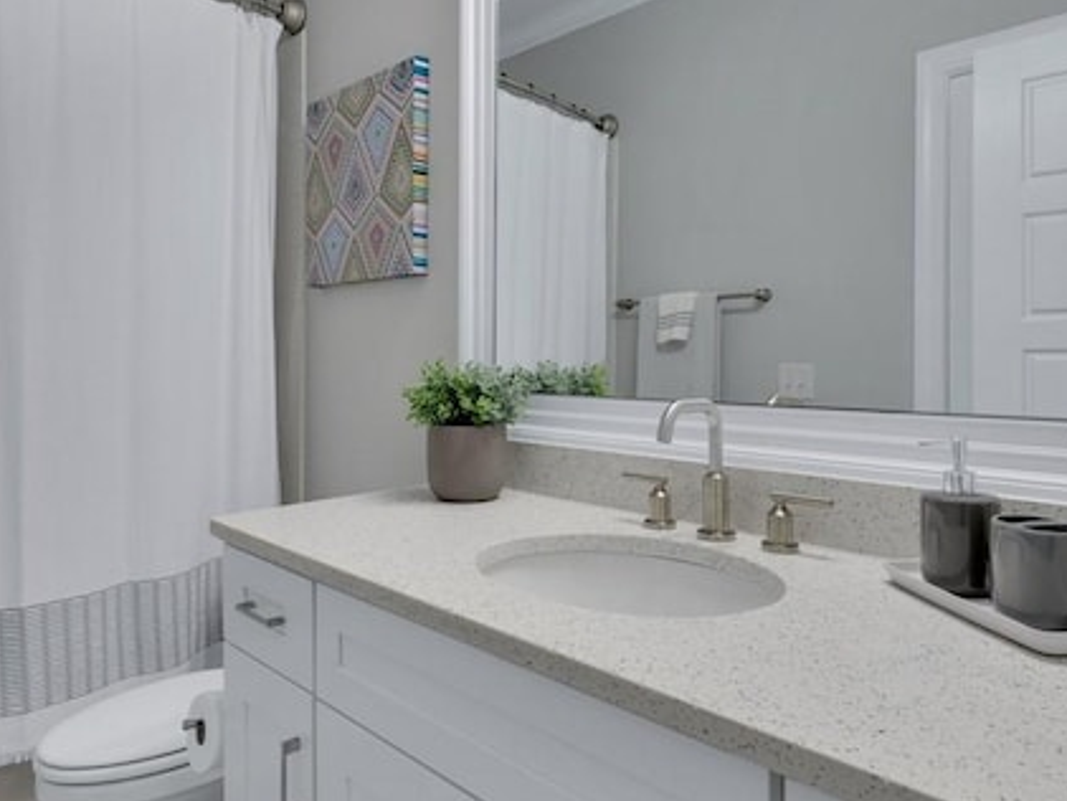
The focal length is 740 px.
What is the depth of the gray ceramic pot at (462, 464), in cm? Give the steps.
Opposite edges: (426, 463), (507, 463)
Actual span: about 14.3 cm
Span in pixels = 507 - 426 = 81 px
Distance from the camera = focal length * actual span / span in pixels = 740 * 14.3 / 81 = 130.6 cm
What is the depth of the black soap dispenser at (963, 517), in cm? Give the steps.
Opposite edges: (961, 438), (944, 590)
Actual span: about 16.1 cm
Span in pixels = sqrt((961 - 944)^2 + (590 - 438)^2) = 153 px
Distance from the camera = focal length * actual span / span in pixels = 740 * 16.1 / 153 = 77.9 cm
